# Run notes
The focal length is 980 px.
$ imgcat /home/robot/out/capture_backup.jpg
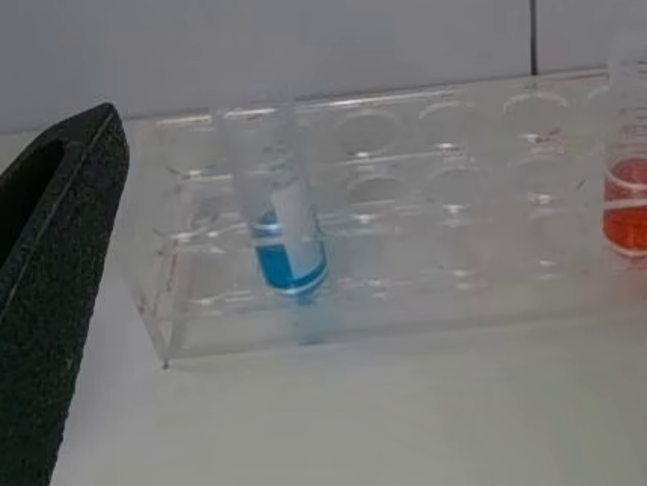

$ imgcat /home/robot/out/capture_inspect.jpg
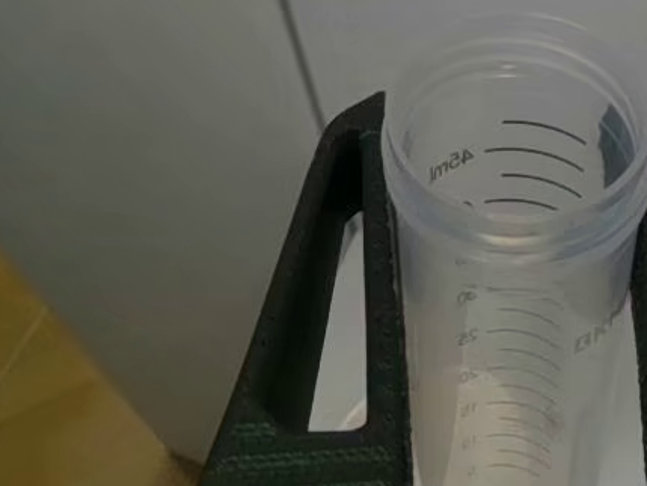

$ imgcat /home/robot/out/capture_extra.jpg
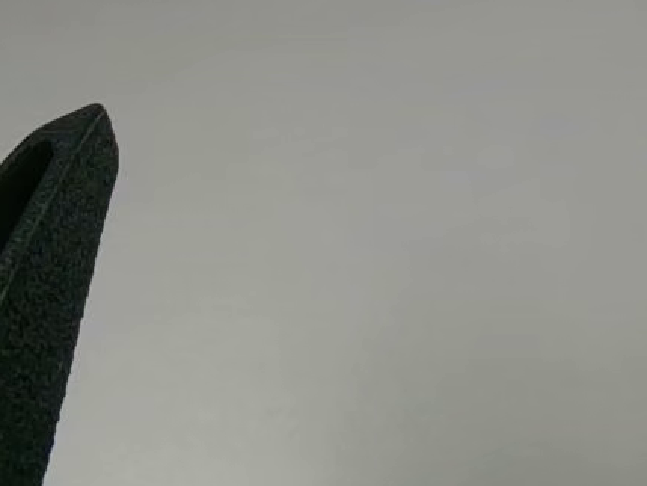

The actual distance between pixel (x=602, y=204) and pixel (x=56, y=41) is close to 231 mm.
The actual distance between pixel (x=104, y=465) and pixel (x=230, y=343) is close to 45 mm.
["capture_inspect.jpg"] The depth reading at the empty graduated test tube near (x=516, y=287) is 113 mm.
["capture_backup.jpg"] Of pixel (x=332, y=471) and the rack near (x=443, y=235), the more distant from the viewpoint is the rack near (x=443, y=235).
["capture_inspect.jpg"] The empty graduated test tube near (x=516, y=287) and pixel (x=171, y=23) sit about 451 mm from each other.
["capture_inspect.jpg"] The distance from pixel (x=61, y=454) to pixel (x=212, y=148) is 977 mm.
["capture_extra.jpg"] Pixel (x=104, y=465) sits 256 mm from the camera.
